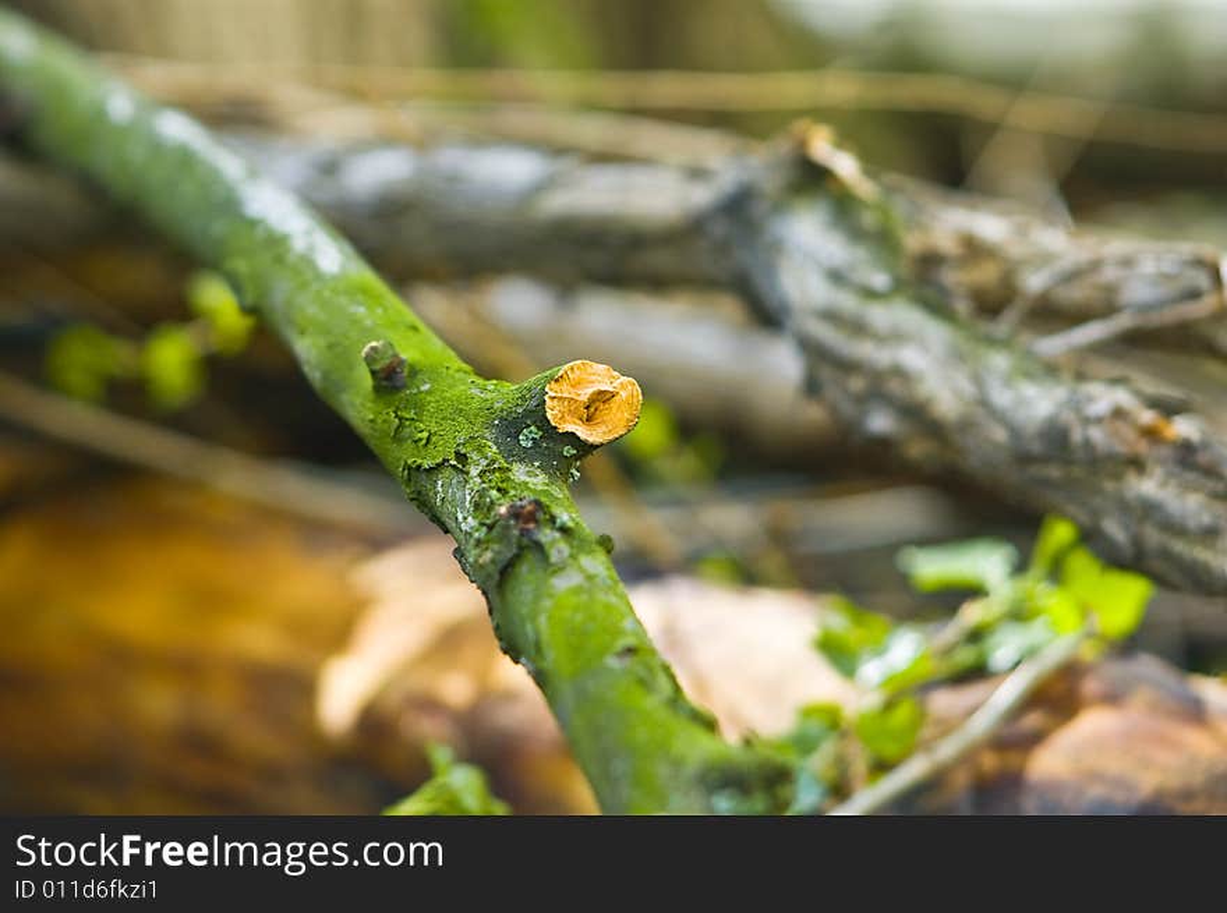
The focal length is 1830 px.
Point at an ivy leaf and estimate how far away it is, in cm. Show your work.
Location: (451, 791)
Edge pixels: (384, 810), (506, 803)
Size in the image = √((506 - 384)² + (810 - 803)²) = 122 px
True size ≈ 3.7 cm
Depth = focal length × true size / size in the image = 1830 × 3.7 / 122 = 55.5 cm
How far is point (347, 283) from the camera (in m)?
0.53
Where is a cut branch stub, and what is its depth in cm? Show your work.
Location: (593, 402)
Edge pixels: (545, 392), (637, 411)
Size in the image = √((637 - 545)² + (411 - 392)²) = 94 px
True size ≈ 2.3 cm
Depth = focal length × true size / size in the image = 1830 × 2.3 / 94 = 44.8 cm
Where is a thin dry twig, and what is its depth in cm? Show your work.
Location: (965, 732)
Edge pixels: (828, 813), (1085, 637)
Size in the image = √((1085 - 828)² + (813 - 637)²) = 311 px
True size ≈ 10.1 cm
Depth = focal length × true size / size in the image = 1830 × 10.1 / 311 = 59.4 cm
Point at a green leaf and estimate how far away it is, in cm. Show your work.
Location: (959, 565)
Edge pixels: (900, 568), (1017, 562)
Size in the image = √((1017 - 900)² + (568 - 562)²) = 117 px
True size ≈ 4.2 cm
Depth = focal length × true size / size in the image = 1830 × 4.2 / 117 = 65.7 cm
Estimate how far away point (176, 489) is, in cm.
90.5
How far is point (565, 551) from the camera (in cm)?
43.8
